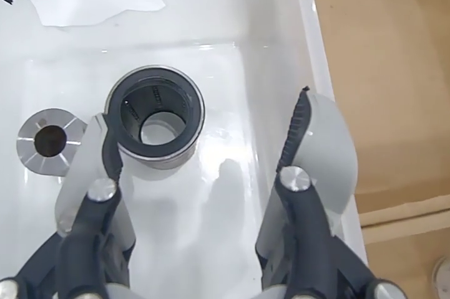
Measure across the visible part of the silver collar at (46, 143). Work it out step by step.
Physical span ≈ 3.8 cm
Opposite edges: (34, 172), (61, 109)
Apparent span = sqrt((61 - 34)^2 + (172 - 109)^2) = 69 px
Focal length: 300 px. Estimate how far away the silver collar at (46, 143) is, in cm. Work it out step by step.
Distance = focal length * physical span / apparent span = 300 * 3.8 / 69 = 16.5 cm
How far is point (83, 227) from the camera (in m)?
0.078
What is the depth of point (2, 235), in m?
0.198
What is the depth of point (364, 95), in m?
0.237
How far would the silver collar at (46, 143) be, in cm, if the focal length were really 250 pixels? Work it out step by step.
Distance = focal length * physical span / apparent span = 250 * 3.8 / 69 = 13.8 cm
